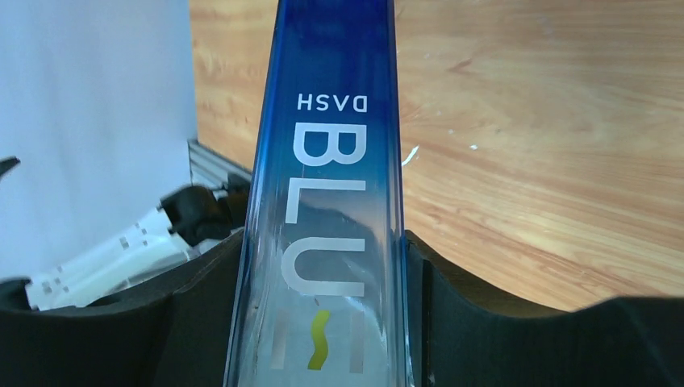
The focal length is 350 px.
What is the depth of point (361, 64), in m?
0.154
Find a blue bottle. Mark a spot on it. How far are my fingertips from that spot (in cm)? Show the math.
Where the fingertips would meet: at (324, 237), depth ≈ 14.9 cm
Blue bottle: at (319, 334), depth ≈ 11.3 cm
Forward = object depth - fingertip depth = 11.3 - 14.9 = -3.6 cm
Right of the fingertips ≈ 0.0 cm
Down from the fingertips ≈ 2.7 cm
Straight-line distance = √(forward² + right² + down²) = √((-3.6)² + 0.0² + 2.7²) = 4.5 cm
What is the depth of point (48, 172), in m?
0.647
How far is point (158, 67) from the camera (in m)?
0.702
